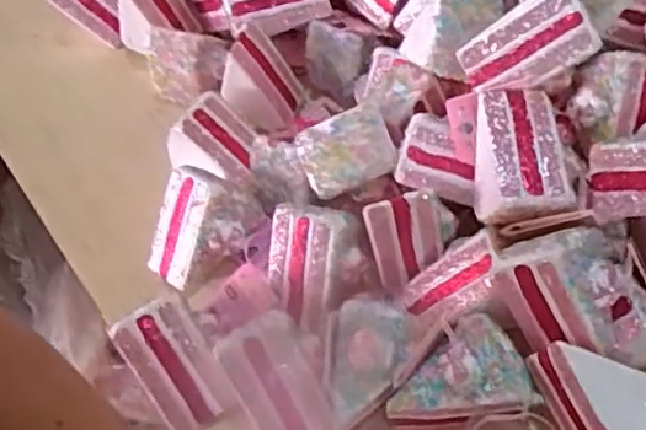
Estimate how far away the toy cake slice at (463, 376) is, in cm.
47.6
